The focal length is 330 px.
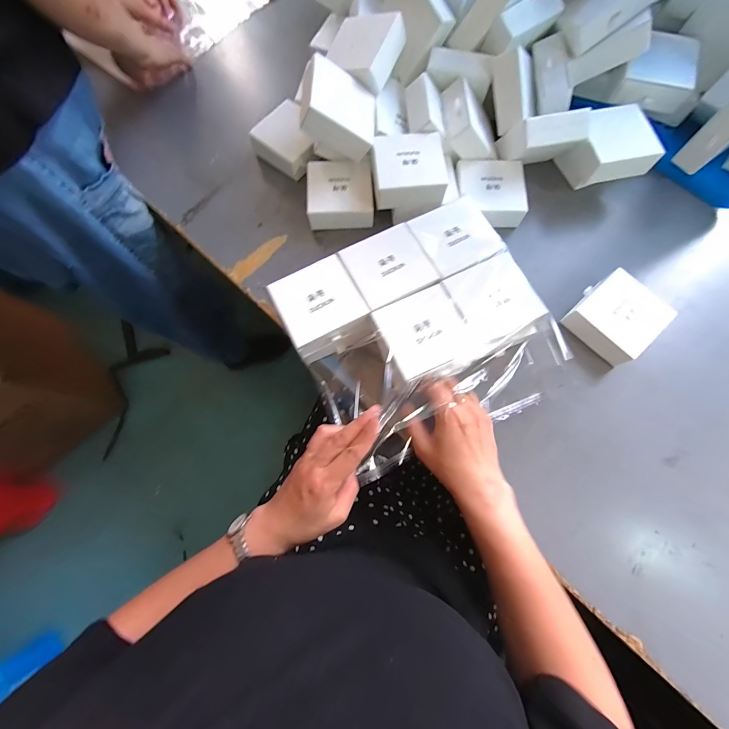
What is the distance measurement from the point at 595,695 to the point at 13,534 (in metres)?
1.54

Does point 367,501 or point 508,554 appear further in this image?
point 367,501

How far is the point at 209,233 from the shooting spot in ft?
2.36

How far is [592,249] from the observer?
1.658 ft

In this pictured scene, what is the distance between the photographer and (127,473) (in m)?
1.13

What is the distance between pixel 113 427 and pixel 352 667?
1305mm

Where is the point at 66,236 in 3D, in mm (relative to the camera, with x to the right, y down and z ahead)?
(-389, -167, 435)

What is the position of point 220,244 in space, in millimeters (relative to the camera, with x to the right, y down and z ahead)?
(-326, -272, 753)

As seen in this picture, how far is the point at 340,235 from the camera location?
0.51 m

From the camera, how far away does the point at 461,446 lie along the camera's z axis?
32.5cm

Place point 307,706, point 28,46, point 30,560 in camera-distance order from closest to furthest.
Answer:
point 307,706, point 28,46, point 30,560

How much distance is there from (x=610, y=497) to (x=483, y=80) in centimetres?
59.1

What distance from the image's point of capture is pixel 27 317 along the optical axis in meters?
0.96

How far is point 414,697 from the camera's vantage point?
16.9 centimetres

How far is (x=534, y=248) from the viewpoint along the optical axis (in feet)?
1.71

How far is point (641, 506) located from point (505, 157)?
50.4 cm

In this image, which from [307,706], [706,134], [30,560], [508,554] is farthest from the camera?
[30,560]

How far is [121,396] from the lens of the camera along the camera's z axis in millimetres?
1231

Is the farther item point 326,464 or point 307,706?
point 326,464

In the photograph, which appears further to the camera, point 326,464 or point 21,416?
point 21,416

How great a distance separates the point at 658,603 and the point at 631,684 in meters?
0.66

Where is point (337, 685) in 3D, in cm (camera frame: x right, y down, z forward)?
(-1.4, 16.6, 17.2)

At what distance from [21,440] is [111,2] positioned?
1.05 meters
